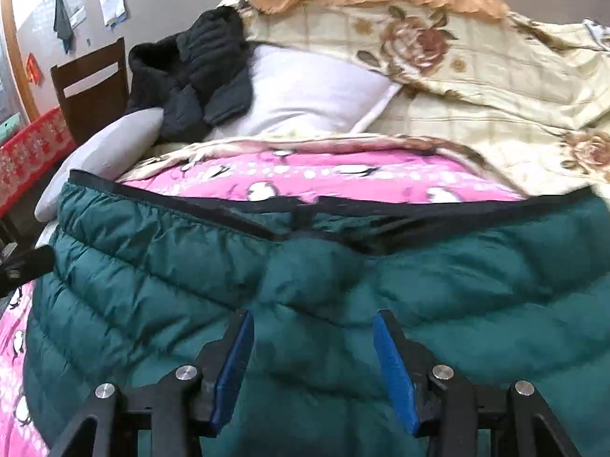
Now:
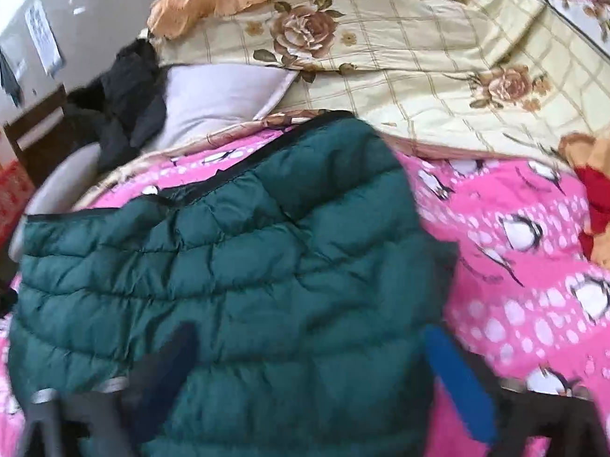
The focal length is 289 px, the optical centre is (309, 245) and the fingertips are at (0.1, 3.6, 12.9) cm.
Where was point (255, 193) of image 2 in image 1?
[510, 261]
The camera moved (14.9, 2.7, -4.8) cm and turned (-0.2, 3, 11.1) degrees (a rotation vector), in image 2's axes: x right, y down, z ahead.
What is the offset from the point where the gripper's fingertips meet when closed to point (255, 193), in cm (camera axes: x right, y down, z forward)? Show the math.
Match in image 1: (510, 261)
Lens distortion: too large to triangulate
Depth ≈ 18.8 cm
Right of the camera = (x − centre x) × depth / focal length = (255 − 309) × 18.8 / 289 = -3.5 cm
Down from the camera = (y − centre y) × depth / focal length = (193 − 245) × 18.8 / 289 = -3.4 cm
Offset = (right, down, depth) − fingertips = (-3.5, -3.4, 18.8) − (0.1, 3.6, 12.9) = (-3.6, -7.0, 5.9) cm
If I closed now, would that point be between the fingertips? no
